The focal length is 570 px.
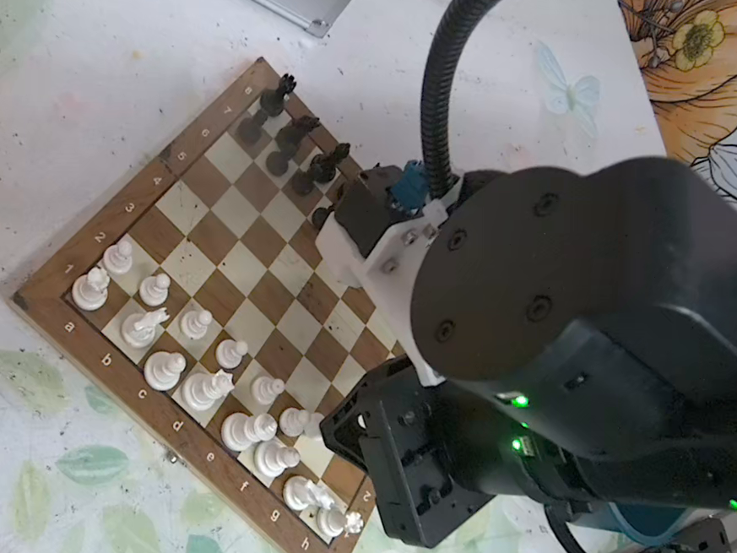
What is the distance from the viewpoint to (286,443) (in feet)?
1.096

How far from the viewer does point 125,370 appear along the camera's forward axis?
28.8 centimetres

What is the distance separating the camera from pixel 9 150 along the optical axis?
0.981ft

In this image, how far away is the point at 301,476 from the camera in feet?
1.082

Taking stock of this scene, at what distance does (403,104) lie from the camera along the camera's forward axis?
20.17 inches

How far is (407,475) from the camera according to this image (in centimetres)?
22.7

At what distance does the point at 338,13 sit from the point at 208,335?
0.263m

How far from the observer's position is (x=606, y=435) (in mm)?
150

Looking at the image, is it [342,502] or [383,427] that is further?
[342,502]

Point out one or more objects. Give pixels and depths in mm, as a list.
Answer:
- brown-and-cream chequered wooden board (237, 255): 351 mm

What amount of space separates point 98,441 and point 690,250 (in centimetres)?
27.8

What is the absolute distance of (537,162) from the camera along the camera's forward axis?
606mm

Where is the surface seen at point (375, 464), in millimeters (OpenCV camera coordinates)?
(1, 73, 236)

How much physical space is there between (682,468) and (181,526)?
241 mm

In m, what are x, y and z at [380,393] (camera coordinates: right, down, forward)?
(0.003, 0.044, 0.230)

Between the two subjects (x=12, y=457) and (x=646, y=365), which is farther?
(x=12, y=457)

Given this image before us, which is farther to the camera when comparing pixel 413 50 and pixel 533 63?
pixel 533 63

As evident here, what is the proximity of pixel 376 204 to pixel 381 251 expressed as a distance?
20 millimetres
